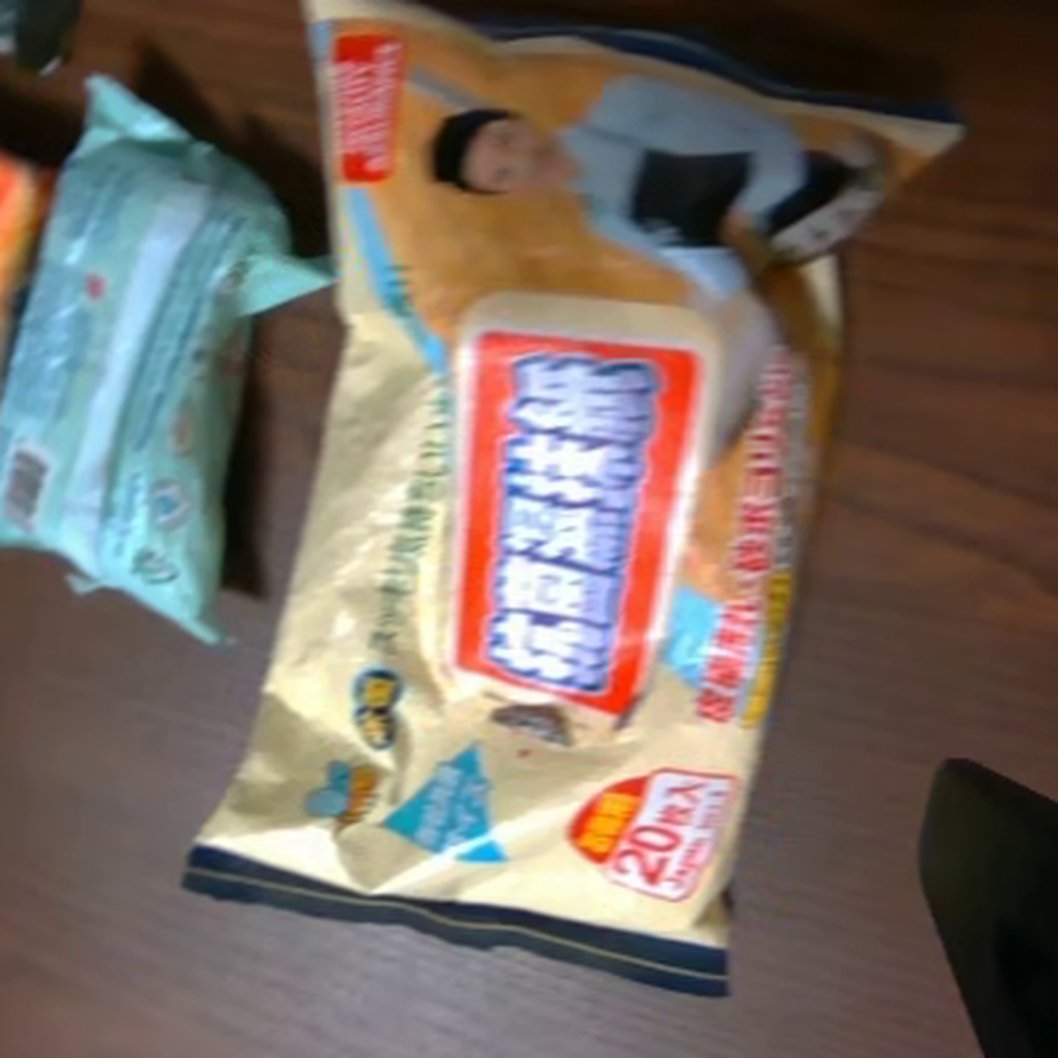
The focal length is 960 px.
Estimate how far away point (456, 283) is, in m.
0.182
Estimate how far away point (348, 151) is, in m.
0.193
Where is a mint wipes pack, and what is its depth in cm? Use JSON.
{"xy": [163, 263], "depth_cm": 21.7}
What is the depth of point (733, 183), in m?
0.172
